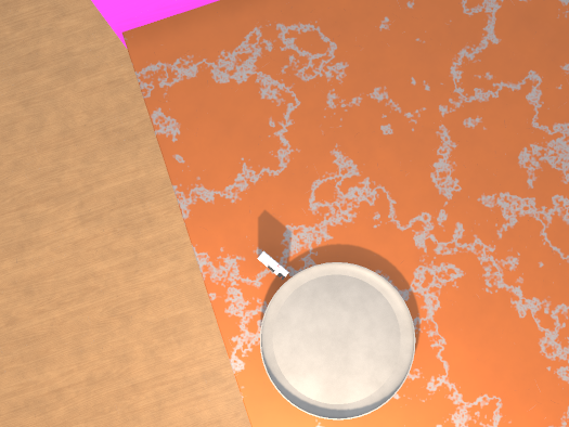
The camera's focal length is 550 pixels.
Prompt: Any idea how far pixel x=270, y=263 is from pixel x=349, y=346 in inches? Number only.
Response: 8

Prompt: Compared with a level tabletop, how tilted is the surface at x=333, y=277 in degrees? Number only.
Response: 3

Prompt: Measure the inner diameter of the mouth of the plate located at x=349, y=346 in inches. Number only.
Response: 10

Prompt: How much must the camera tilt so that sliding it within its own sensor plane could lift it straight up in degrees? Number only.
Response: 86

